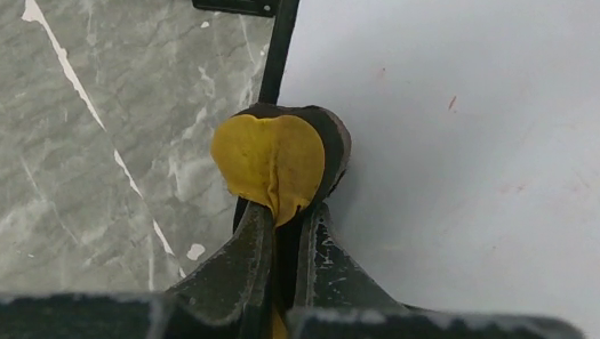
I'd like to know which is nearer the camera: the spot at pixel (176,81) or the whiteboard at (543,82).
the whiteboard at (543,82)
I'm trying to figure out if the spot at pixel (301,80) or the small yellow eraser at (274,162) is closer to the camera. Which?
Looks like the small yellow eraser at (274,162).
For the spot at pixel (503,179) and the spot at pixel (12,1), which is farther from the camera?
The spot at pixel (12,1) is the more distant one.
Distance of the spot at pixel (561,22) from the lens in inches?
The spot at pixel (561,22) sits about 5.4 in away.
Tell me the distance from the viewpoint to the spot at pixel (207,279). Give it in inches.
About 3.4 in from the camera.
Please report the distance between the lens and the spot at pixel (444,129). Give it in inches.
5.9 in from the camera.
